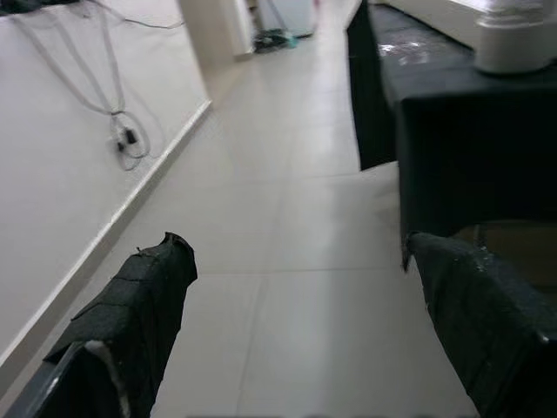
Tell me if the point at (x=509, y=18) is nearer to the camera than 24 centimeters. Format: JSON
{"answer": false}
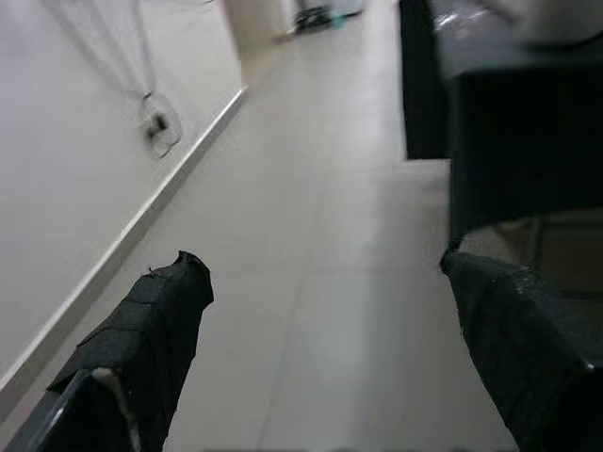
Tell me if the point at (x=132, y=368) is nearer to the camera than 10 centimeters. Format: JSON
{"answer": true}
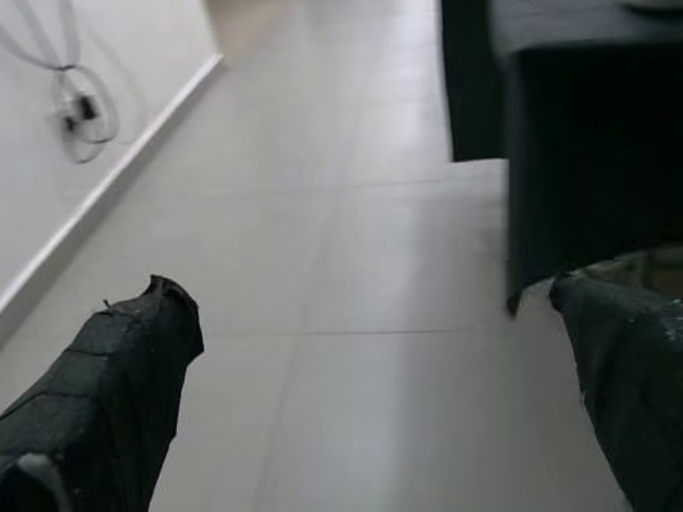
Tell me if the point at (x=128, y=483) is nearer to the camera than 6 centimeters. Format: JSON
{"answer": false}
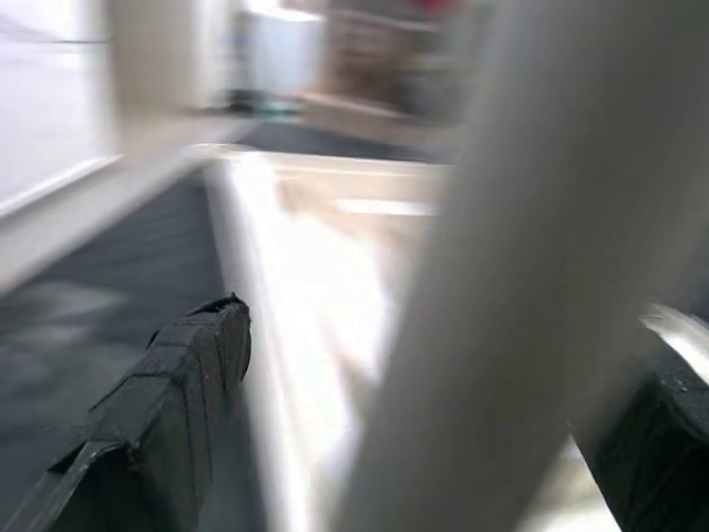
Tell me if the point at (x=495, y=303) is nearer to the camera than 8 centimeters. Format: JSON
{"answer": true}
